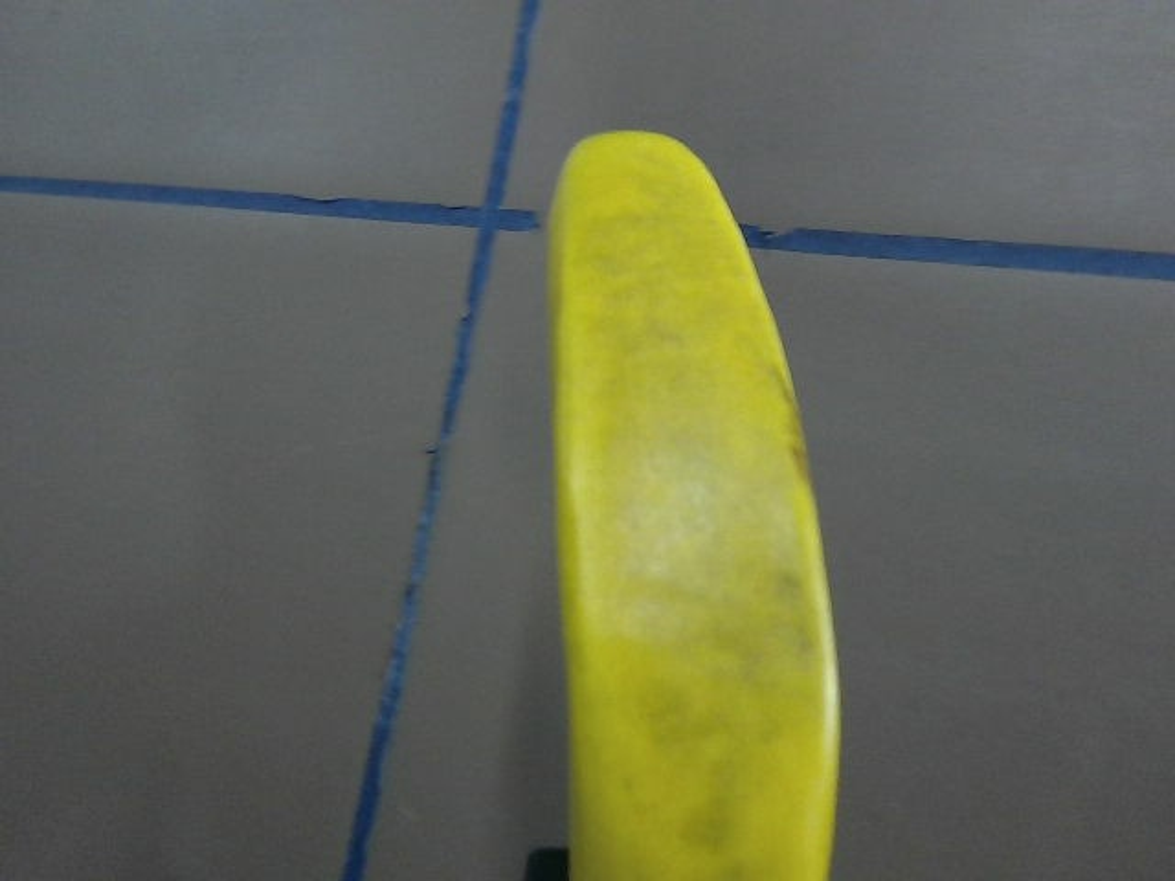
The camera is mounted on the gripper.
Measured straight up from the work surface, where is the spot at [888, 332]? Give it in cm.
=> Its height is 0.0 cm.
